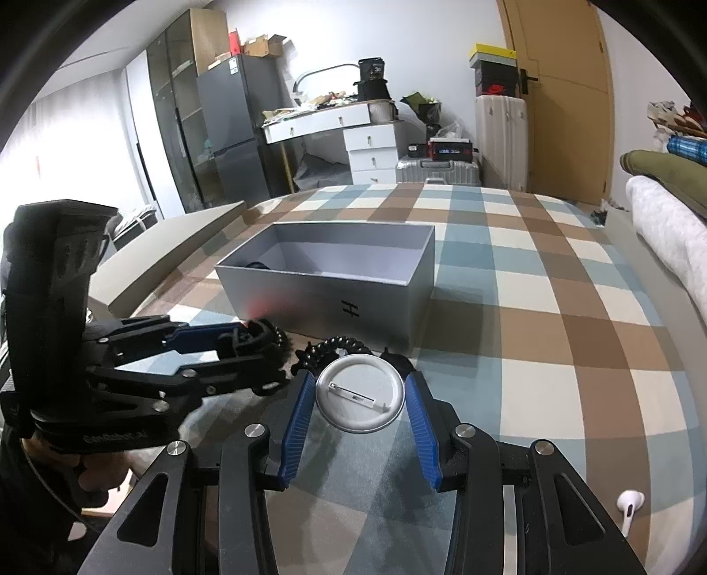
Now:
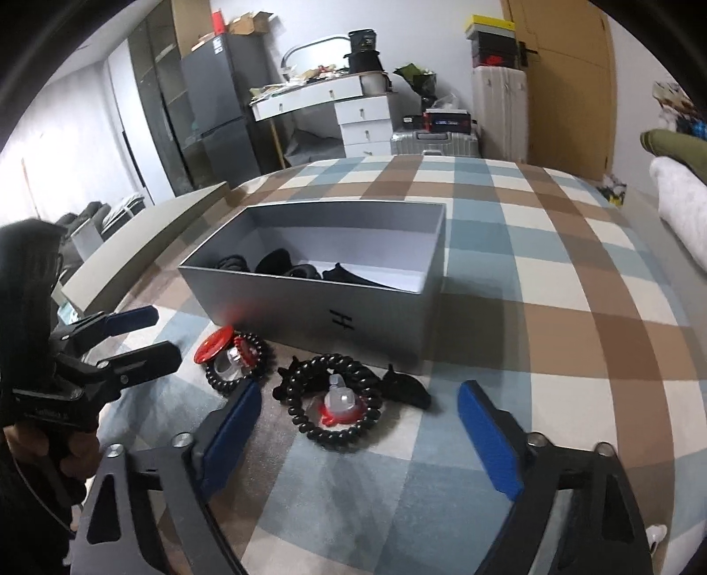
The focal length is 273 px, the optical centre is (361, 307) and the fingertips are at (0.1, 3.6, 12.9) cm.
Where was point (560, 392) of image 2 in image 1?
[529, 375]
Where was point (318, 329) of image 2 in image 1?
[330, 317]
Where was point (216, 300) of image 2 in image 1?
[246, 295]
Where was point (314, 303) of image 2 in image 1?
[329, 294]
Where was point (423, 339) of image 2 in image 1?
[412, 326]
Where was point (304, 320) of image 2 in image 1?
[320, 310]
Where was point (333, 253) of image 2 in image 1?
[342, 265]
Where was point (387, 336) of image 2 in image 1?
[385, 322]
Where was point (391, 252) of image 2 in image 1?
[390, 265]
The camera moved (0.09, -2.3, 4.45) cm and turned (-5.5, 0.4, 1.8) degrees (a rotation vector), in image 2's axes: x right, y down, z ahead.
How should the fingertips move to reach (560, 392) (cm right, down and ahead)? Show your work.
Match in image 1: (529, 375)
Lens distortion: too large to triangulate
Depth by eye ≈ 12.6 cm
Right of the camera ≈ 12.0 cm
Down from the camera ≈ 5.2 cm
From the fingertips = (right, down, depth) − fingertips = (12.0, 5.2, 12.6) − (0.1, 3.6, 12.9) = (11.9, 1.6, -0.3) cm
Would the fingertips close on that exact spot? no
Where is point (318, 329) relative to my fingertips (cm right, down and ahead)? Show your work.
Match in image 1: (330, 317)
Lens distortion: small
Corrected for the turn = (330, 317) rotated by (5.5, -0.4, -1.8) degrees = (328, 292)
Disparity in y = 292 − 329 = -37 px
Pixels from centre = 292 − 307 = -15 px
Depth = (focal length × move down − pixels from centre × move ahead) / disparity = (273 × (-2.3) − (-15) × 4.45) / (-37) = (-627.9 − (-66.75)) / (-37) = -561.15 / (-37) = 15.2 cm
Right of the camera = (x − centre x) × depth / focal length = (318 − 361) × 15.2 / 273 = -2.4 cm
Down from the camera = (y − centre y) × depth / focal length = (329 − 307) × 15.2 / 273 = 1.2 cm
From the fingertips = (right, down, depth) − fingertips = (-2.4, 1.2, 15.2) − (0.1, 3.6, 12.9) = (-2.5, -2.4, 2.3) cm
Would the fingertips close on that exact spot? no
